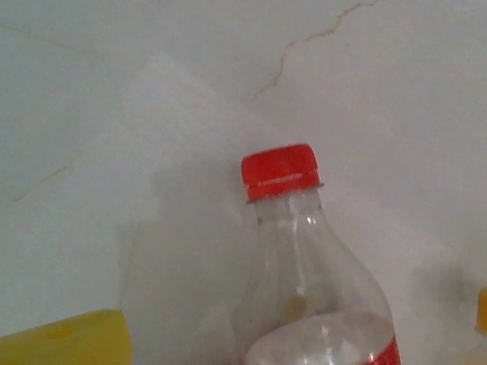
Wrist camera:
How much approach distance remains between the fingertips and the red-capped bottle at pixel (315, 347)?
A. 1.8 inches
B. 3.1 inches
A.

As seen by the hand camera, should the hand move up or down to line up on the red-capped bottle at pixel (315, 347)?
A. up
B. down
B.

